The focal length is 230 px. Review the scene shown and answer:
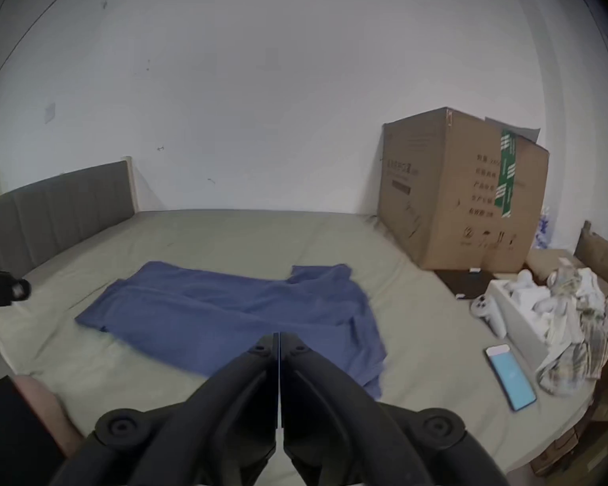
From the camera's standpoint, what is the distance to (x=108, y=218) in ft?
3.12

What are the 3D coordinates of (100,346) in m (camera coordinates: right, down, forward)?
(-0.397, 0.211, 0.289)

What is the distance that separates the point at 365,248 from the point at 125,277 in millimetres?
798

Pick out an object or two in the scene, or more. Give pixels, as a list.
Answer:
- phone (510, 378)

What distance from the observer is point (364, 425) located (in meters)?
0.05

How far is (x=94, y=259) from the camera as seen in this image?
0.60m

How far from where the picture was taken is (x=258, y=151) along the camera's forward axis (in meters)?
1.11

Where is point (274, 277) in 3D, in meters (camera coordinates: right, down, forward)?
(-0.078, 0.092, 0.589)

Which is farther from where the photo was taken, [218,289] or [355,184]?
[355,184]

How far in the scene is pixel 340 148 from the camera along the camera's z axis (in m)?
1.10

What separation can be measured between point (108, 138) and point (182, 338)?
158.1cm

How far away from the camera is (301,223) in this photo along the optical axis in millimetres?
1016

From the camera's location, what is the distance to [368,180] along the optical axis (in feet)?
3.81

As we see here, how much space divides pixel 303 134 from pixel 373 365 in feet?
3.51

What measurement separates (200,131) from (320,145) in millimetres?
669

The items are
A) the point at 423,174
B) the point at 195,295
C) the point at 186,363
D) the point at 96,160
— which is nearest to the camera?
the point at 186,363

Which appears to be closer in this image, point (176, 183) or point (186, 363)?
point (186, 363)

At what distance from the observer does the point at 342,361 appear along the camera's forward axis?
13.89 inches
